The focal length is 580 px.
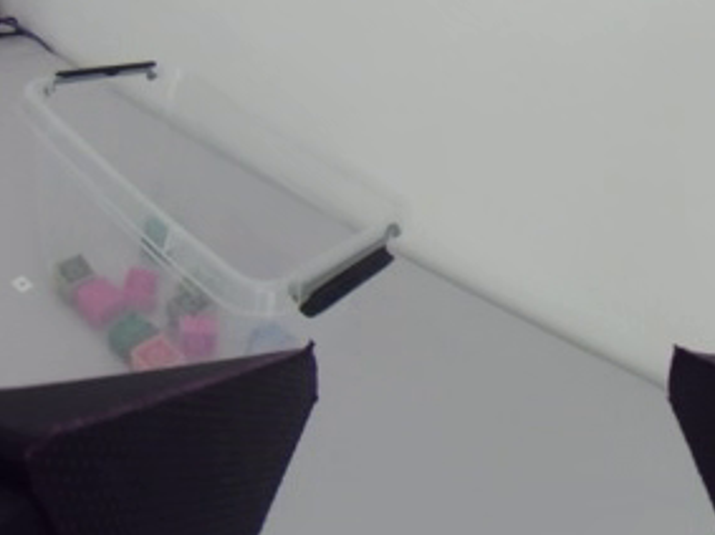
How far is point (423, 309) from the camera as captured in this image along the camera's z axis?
64.1cm

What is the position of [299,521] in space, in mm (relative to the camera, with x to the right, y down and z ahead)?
(-49, 179, 381)

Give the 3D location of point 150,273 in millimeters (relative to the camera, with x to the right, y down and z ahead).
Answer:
(-126, 6, 333)

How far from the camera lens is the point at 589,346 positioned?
67.7cm

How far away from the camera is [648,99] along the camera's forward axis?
53.1cm

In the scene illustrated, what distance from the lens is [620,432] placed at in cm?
55.4

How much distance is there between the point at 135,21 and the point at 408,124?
1.520 ft

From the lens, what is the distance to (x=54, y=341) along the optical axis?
0.428m

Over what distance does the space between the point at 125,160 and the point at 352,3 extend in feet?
1.051

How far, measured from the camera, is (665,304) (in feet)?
2.015

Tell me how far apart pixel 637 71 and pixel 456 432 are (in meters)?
0.411

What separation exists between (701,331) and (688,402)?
0.638m

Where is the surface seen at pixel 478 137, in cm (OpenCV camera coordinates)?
(13.5, -14.7, 62.8)

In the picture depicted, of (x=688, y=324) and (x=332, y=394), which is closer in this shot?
(x=332, y=394)

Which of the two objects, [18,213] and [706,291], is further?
[706,291]

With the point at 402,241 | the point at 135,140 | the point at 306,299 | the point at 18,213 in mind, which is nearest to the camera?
the point at 306,299

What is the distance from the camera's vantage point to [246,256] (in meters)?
0.486

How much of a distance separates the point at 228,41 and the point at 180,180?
1.043 ft

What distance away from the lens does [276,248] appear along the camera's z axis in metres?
0.472

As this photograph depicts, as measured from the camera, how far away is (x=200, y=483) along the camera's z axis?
0.071 metres

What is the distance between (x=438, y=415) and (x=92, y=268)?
0.319 m

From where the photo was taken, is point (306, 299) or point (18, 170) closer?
point (306, 299)

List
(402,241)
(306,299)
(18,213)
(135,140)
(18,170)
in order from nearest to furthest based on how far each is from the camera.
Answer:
(306,299) → (135,140) → (18,213) → (18,170) → (402,241)
